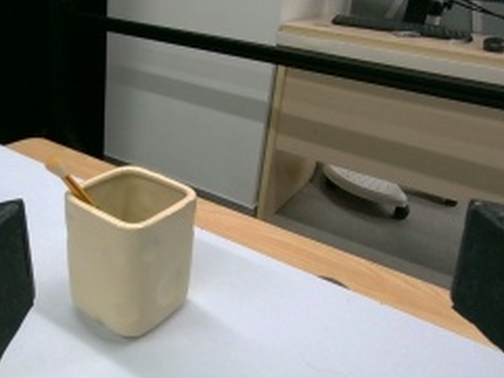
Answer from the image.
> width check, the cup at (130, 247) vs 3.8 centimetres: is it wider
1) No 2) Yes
2
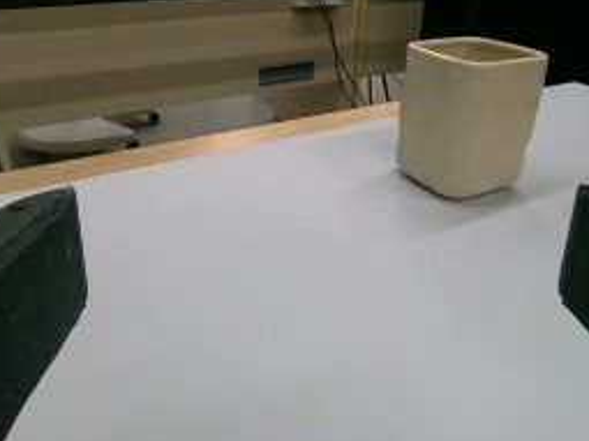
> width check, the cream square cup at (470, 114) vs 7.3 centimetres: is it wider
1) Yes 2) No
1
